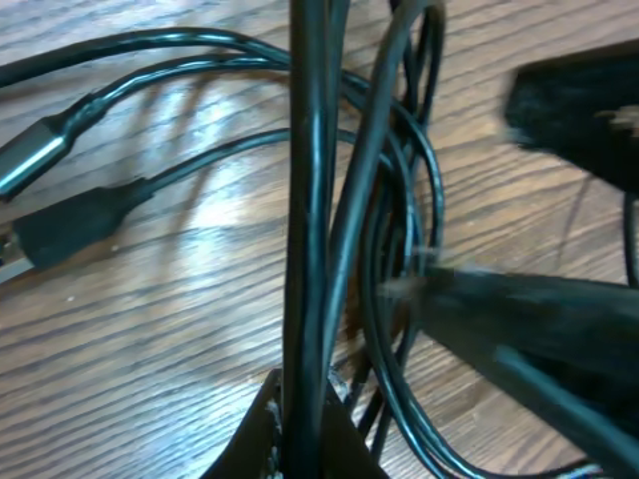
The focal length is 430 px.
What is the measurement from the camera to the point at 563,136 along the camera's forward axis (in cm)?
10.3

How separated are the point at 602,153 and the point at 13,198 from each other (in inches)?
6.05

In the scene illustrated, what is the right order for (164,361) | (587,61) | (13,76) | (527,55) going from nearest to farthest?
(587,61)
(13,76)
(164,361)
(527,55)

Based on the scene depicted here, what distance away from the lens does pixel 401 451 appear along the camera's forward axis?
187mm

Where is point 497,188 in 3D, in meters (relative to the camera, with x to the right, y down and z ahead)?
(0.081, -0.023, 0.199)

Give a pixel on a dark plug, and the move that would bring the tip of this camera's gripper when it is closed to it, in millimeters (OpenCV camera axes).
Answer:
(25, 249), offset (-76, -31, 20)

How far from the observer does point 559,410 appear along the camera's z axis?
7.1cm

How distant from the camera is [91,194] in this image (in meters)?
0.124

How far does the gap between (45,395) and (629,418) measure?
0.143 m

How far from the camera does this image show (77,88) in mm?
123

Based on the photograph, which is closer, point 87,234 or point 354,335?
point 87,234

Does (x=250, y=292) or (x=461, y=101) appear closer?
(x=250, y=292)

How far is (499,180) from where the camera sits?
0.199 metres

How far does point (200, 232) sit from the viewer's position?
0.141 m

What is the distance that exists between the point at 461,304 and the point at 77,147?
11.4cm

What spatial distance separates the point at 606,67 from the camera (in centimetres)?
8.9

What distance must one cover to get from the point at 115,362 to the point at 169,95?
0.086m

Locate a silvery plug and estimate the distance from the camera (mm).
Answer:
[9,165], 112 mm

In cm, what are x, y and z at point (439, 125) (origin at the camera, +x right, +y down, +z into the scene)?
(5.0, -4.7, 18.1)
